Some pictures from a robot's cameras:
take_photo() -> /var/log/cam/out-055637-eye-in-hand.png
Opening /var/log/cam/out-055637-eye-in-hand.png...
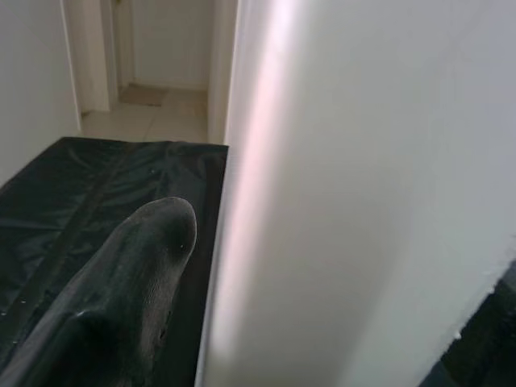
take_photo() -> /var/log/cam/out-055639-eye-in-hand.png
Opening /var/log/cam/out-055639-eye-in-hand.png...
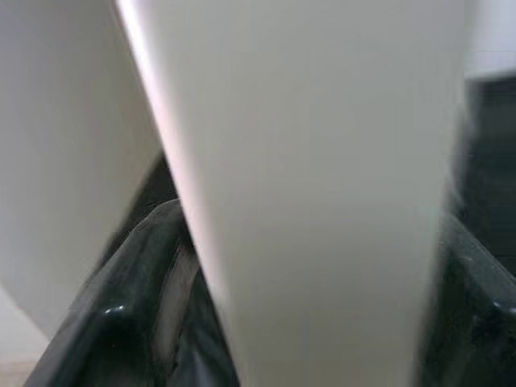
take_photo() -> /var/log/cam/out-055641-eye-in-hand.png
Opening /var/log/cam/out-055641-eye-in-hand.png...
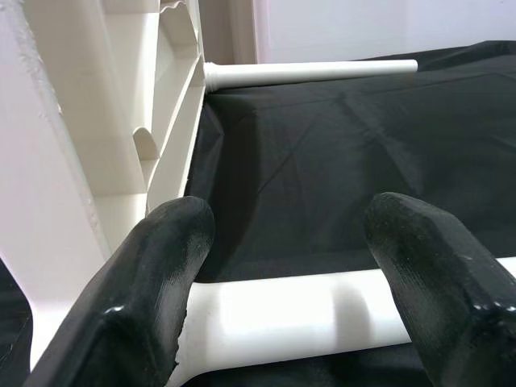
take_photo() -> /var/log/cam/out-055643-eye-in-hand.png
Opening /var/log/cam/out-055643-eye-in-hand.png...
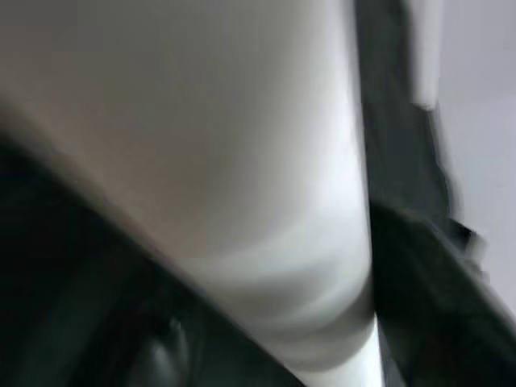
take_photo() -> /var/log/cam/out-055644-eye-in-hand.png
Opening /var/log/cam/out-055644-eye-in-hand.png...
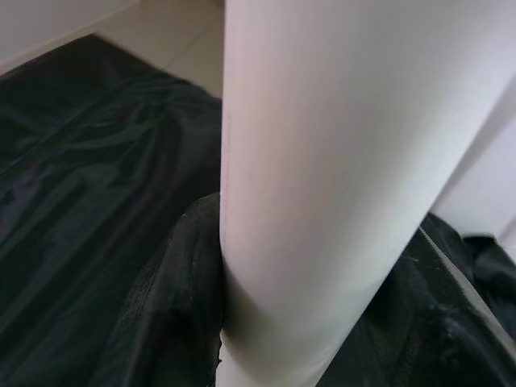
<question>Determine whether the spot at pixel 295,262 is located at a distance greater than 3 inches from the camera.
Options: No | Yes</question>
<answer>No</answer>
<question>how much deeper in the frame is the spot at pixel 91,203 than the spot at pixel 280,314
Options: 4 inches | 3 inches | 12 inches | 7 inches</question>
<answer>12 inches</answer>
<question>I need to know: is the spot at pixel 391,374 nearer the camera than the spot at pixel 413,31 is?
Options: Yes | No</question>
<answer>No</answer>
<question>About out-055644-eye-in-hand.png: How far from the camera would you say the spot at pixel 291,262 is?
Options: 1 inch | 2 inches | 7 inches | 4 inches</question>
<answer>2 inches</answer>
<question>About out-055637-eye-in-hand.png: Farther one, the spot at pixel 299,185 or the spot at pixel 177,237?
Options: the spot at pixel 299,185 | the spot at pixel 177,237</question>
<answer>the spot at pixel 177,237</answer>
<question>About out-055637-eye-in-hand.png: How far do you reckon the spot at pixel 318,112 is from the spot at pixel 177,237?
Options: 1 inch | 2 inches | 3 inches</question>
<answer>2 inches</answer>
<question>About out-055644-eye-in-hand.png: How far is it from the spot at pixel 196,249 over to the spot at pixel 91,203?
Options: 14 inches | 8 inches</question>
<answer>14 inches</answer>
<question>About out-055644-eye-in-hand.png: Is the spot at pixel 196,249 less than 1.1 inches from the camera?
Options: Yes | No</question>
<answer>No</answer>
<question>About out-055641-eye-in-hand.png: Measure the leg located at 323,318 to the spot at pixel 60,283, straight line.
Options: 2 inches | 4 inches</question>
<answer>4 inches</answer>
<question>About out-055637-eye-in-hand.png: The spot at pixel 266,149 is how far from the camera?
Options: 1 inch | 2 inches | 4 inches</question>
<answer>2 inches</answer>
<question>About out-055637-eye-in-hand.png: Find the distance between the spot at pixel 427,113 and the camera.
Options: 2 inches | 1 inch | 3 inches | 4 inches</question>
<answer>2 inches</answer>
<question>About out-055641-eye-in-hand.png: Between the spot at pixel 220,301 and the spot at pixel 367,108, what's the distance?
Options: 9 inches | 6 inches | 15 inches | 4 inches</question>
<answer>15 inches</answer>
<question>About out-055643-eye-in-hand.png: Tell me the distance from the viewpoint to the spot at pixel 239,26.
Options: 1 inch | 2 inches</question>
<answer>2 inches</answer>
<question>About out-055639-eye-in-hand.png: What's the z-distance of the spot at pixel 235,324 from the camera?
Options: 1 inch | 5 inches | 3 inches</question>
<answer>3 inches</answer>
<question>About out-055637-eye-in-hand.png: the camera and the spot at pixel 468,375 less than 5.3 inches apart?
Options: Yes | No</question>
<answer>Yes</answer>
